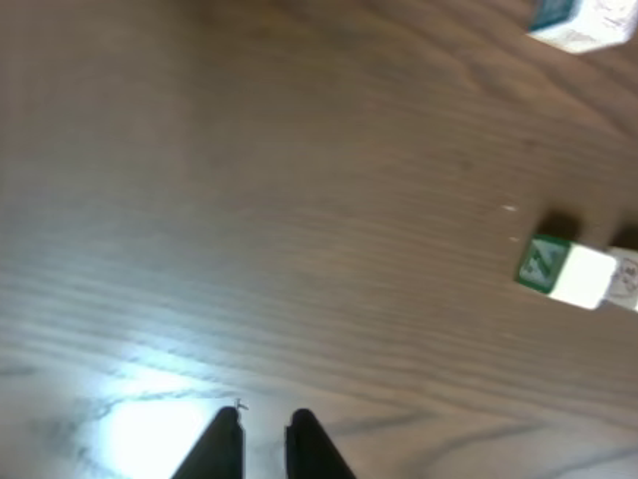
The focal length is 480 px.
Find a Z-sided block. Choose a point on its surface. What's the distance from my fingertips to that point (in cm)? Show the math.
Where the fingertips would meet: pixel (260, 433), depth: about 9.5 cm
Z-sided block: pixel (565, 270), depth: about 24.1 cm
Forward = object depth - fingertip depth = 24.1 - 9.5 = 14.6 cm
Right of the fingertips: about 15.4 cm
Down from the fingertips: about -3.1 cm
Total distance = sqrt(forward^2 + right^2 + down^2) = sqrt(14.6^2 + 15.4^2 + (-3.1)^2) = 21.4 cm
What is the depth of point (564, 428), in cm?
30.8
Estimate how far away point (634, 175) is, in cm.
27.1
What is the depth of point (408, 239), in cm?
25.3
